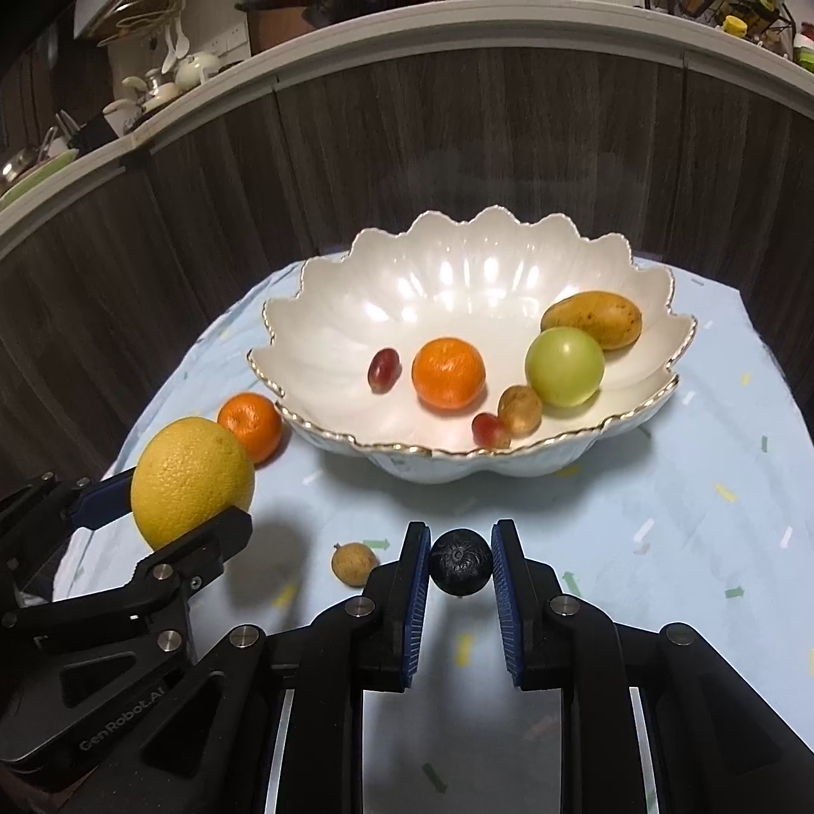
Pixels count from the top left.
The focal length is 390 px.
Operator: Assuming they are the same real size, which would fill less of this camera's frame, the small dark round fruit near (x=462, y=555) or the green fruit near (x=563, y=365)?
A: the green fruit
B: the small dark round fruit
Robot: A
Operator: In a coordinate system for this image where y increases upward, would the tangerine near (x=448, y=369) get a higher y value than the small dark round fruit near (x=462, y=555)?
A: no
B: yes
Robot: B
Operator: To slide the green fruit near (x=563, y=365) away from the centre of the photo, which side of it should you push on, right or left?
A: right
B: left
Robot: B
